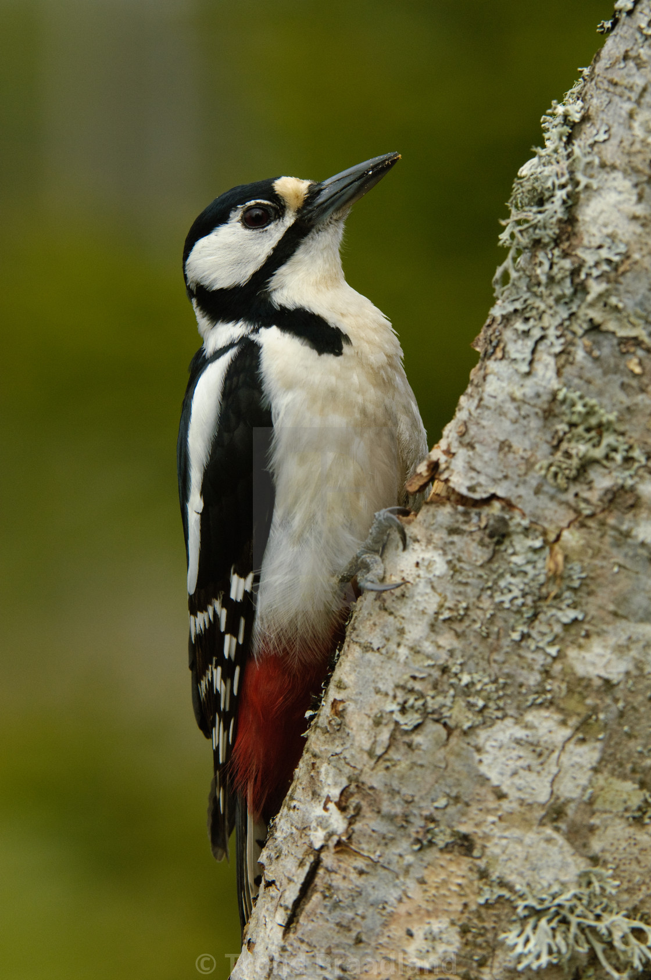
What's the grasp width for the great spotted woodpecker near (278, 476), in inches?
2.2 in
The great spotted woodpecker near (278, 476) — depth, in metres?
0.285 m
